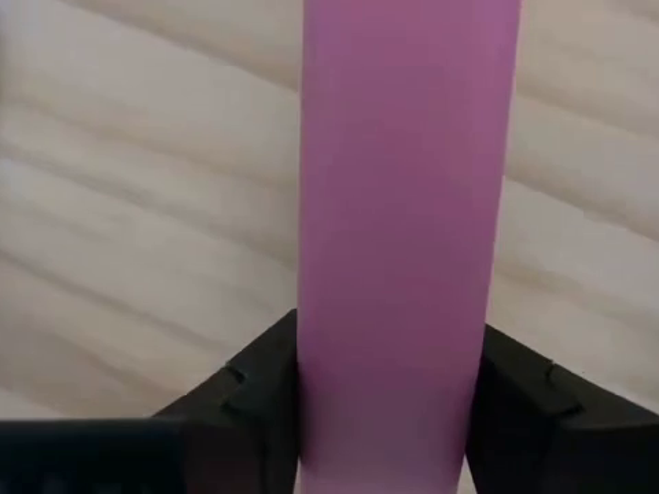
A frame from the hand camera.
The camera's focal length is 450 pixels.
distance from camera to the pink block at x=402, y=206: 66 mm
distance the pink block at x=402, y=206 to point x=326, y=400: 36 mm
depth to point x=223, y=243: 160 mm
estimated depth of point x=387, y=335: 72 mm
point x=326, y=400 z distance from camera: 77 mm
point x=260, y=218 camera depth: 158 mm
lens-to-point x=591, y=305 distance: 152 mm
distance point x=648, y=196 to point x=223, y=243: 146 mm
